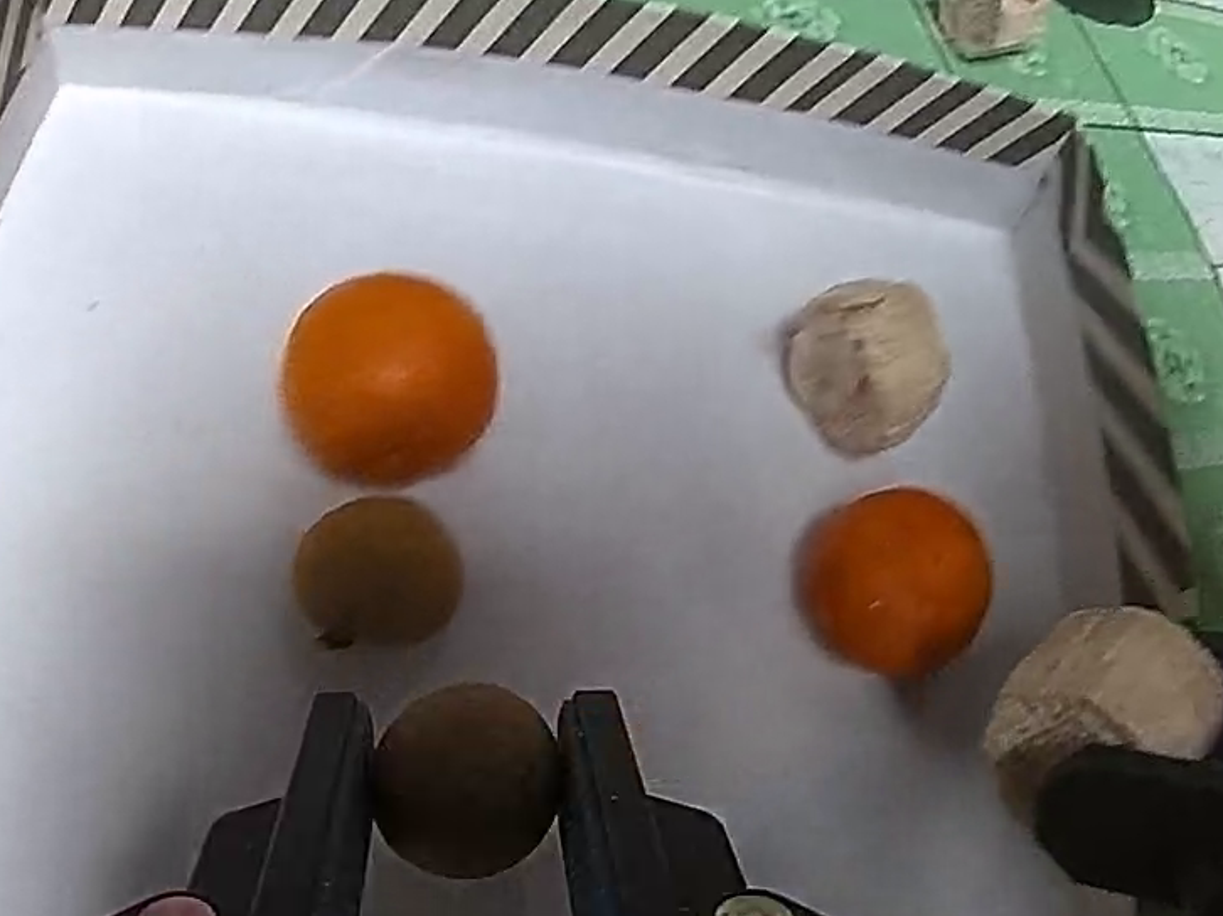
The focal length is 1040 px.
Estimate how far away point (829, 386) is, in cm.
17.6
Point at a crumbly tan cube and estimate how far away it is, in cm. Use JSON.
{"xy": [1122, 676], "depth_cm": 10.1}
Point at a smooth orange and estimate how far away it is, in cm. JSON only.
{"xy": [384, 379], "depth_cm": 15.3}
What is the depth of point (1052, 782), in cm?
10.4
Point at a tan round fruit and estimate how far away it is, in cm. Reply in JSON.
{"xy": [469, 760], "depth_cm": 11.0}
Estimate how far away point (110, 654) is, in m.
0.159
